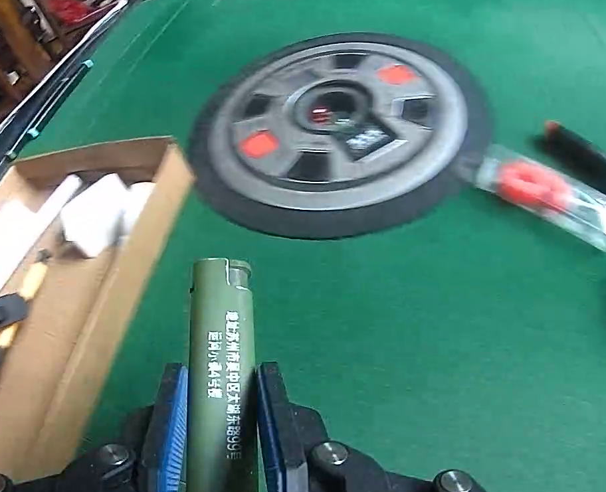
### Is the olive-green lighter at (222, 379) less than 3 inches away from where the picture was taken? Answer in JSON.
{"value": false}

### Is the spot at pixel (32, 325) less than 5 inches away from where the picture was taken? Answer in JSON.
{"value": false}

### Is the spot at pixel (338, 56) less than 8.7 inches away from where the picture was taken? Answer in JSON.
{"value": false}

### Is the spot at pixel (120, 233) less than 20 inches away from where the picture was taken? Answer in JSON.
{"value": true}

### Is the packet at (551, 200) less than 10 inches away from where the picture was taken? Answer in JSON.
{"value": true}

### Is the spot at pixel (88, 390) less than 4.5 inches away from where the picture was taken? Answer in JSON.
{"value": false}

